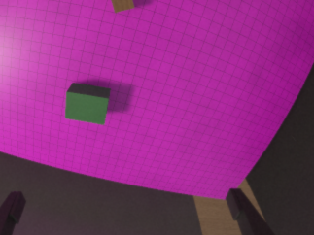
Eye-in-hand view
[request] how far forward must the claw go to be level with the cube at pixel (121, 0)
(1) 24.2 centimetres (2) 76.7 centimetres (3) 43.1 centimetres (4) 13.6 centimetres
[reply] 1
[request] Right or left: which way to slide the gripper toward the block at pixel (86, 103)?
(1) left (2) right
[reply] 1
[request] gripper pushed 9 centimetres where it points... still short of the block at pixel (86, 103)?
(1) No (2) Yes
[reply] 2
